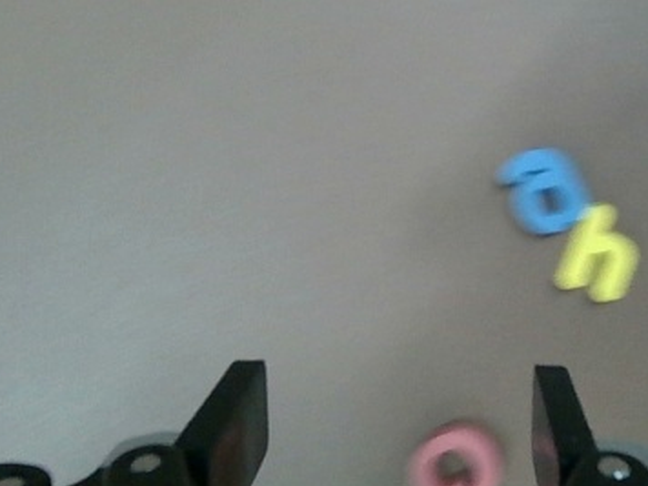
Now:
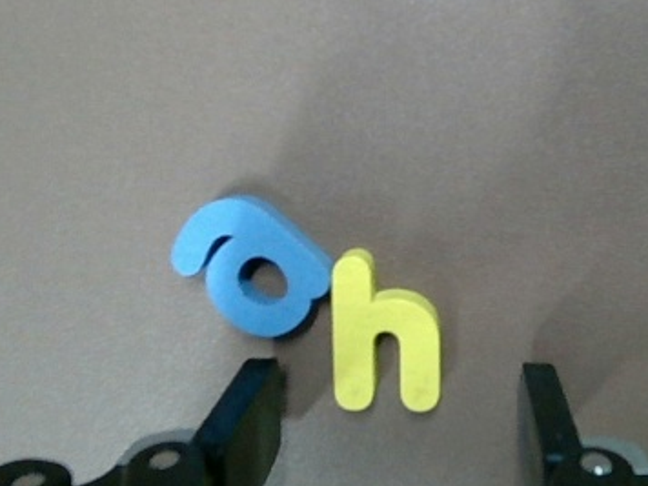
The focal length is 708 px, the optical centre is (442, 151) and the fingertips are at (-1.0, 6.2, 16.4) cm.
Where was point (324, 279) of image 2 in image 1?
[583, 212]
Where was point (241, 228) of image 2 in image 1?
[554, 169]
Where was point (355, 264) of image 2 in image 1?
[601, 212]
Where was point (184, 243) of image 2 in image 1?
[510, 165]
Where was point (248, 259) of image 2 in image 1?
[551, 186]
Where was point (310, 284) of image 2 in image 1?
[576, 212]
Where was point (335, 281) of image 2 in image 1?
[584, 217]
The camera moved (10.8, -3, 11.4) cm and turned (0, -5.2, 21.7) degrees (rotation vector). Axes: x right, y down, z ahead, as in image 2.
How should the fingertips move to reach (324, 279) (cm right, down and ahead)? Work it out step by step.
In image 1: (583, 212)
Lens distortion: small
Corrected for the turn = (583, 212) rotated by (0, 5.2, -21.7) degrees = (663, 143)
Shift in x = 663 - 324 = 339 px
Pixels from centre = 663 - 442 = 221 px
Depth = (focal length · move right - pixels from centre · move ahead) / shift = (708 · 10.8 - 221 · 11.4) / 339 = (7646.4 - 2519.4) / 339 = 5127 / 339 = 15.1 cm
Right of the camera = (x - centre x) · depth / focal length = (324 - 442) · 15.1 / 708 = -2.5 cm
Down from the camera = (y - centre y) · depth / focal length = (279 - 151) · 15.1 / 708 = 2.7 cm
From the fingertips = (right, down, depth) - fingertips = (-2.5, 2.7, 15.1) - (-1.0, 6.2, 16.4) = (-1.5, -3.5, -1.3) cm
If I closed now, would that point be between the fingertips? no
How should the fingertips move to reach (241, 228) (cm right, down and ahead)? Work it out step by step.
In image 1: (554, 169)
Lens distortion: small
Corrected for the turn = (554, 169) rotated by (0, 5.2, -21.7) degrees = (618, 114)
Shift in x = 618 - 241 = 377 px
Pixels from centre = 618 - 442 = 176 px
Depth = (focal length · move right - pixels from centre · move ahead) / shift = (708 · 10.8 - 176 · 11.4) / 377 = (7646.4 - 2006.4) / 377 = 5640 / 377 = 15.0 cm
Right of the camera = (x - centre x) · depth / focal length = (241 - 442) · 15.0 / 708 = -4.3 cm
Down from the camera = (y - centre y) · depth / focal length = (228 - 151) · 15.0 / 708 = 1.6 cm
From the fingertips = (right, down, depth) - fingertips = (-4.3, 1.6, 15.0) - (-1.0, 6.2, 16.4) = (-3.3, -4.6, -1.4) cm
If I closed now, would that point be between the fingertips? no
